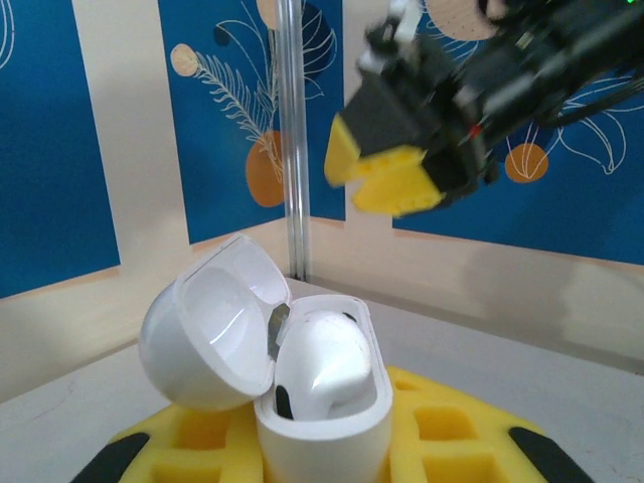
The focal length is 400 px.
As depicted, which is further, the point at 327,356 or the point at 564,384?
the point at 564,384

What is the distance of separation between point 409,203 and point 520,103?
9.3 cm

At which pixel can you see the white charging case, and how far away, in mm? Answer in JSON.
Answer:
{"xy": [322, 413], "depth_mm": 60}

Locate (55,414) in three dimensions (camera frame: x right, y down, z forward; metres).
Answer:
(-0.323, 0.209, 0.473)

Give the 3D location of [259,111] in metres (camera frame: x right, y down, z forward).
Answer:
(-0.128, -0.262, 0.797)

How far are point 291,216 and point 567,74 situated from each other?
714mm

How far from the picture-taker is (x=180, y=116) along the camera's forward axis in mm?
663

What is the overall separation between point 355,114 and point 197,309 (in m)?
0.20

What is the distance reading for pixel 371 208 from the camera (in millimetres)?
292

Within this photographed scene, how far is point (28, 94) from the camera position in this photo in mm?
495

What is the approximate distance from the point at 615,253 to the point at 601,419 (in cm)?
24.4

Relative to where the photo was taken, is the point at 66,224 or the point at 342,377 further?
the point at 66,224

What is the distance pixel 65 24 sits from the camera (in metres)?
0.52

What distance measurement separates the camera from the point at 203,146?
70.7cm

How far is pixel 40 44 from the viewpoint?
0.50m

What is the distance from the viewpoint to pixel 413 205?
0.28m

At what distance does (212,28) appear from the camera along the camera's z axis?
68.6 centimetres

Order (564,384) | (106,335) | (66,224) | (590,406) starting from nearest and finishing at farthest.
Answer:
(590,406) < (564,384) < (66,224) < (106,335)
